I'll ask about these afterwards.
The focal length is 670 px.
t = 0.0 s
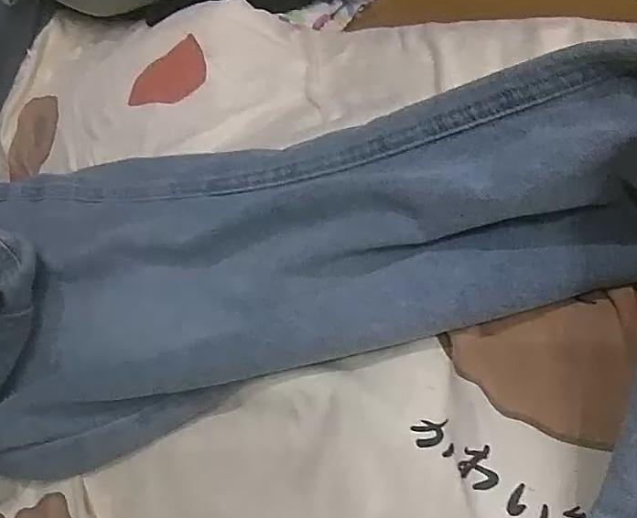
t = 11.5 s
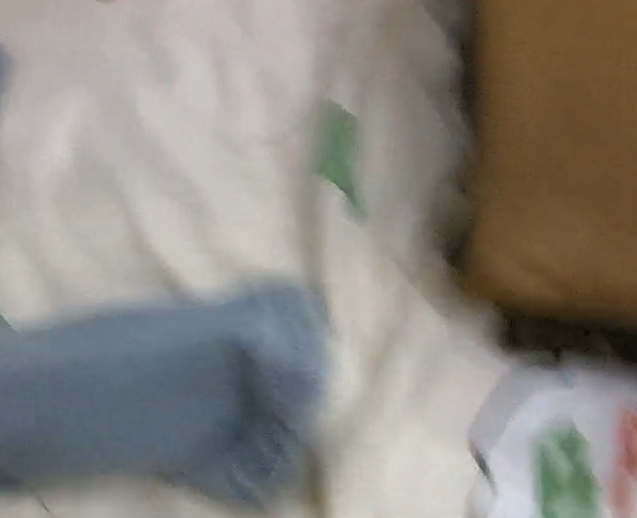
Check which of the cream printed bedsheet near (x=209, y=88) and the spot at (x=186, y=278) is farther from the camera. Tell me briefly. Looks like the cream printed bedsheet near (x=209, y=88).
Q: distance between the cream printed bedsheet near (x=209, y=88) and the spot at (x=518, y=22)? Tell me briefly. Looks like 181 mm.
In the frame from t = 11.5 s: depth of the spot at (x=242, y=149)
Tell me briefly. Roughly 332 mm from the viewpoint.
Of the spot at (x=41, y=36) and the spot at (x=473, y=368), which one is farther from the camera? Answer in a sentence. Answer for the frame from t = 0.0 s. The spot at (x=41, y=36) is further.
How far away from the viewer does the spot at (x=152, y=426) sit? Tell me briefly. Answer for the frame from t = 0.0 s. Looks like 358 mm.
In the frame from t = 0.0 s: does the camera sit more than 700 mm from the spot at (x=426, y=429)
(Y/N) N
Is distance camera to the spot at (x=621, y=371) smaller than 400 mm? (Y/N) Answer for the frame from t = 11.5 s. Y
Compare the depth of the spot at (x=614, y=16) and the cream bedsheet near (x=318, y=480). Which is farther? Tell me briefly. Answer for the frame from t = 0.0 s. The spot at (x=614, y=16), I'd say.
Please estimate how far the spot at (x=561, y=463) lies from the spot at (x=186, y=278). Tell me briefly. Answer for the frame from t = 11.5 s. Somewhere around 177 mm.
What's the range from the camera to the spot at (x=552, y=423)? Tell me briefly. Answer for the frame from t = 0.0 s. Around 273 mm.
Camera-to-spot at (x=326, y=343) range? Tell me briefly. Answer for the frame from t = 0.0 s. About 333 mm from the camera.
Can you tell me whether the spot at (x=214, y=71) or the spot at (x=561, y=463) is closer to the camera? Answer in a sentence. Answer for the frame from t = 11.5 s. The spot at (x=561, y=463) is closer.
